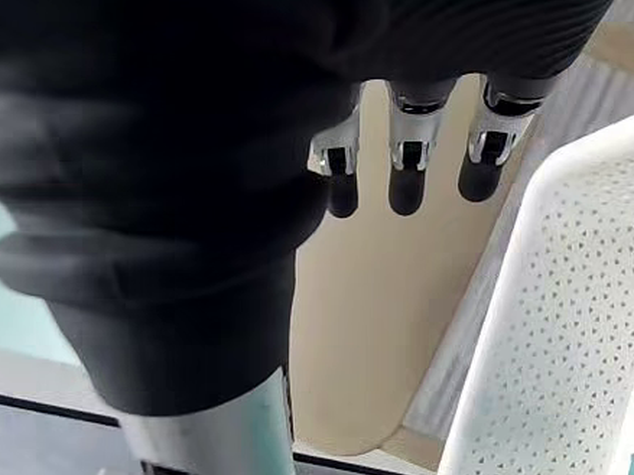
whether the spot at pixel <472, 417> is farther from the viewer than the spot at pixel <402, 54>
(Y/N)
Y
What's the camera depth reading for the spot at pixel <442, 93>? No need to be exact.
12 centimeters
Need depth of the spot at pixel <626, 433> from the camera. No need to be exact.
29 centimeters
